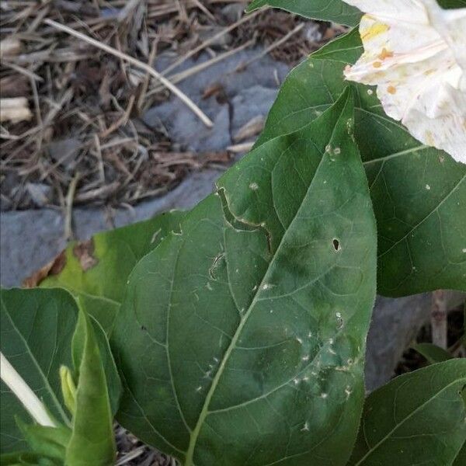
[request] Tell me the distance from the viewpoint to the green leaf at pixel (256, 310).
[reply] 218mm.
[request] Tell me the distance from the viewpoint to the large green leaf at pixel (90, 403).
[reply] 199mm.
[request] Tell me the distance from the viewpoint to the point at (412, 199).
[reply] 227mm.
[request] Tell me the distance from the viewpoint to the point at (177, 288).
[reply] 220mm.
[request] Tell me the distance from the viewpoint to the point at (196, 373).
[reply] 223mm.
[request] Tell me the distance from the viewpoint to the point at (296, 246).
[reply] 215mm.
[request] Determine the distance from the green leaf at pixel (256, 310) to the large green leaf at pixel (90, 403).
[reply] 42mm.
